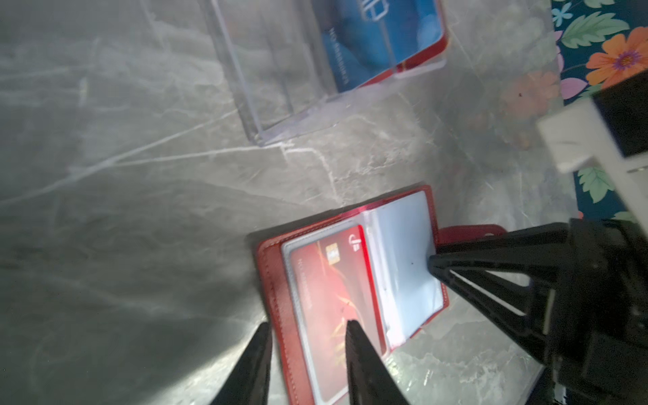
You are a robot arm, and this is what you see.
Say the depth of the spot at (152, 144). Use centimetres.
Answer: approximately 10.5 cm
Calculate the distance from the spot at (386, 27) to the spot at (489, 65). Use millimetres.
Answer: approximately 265 mm
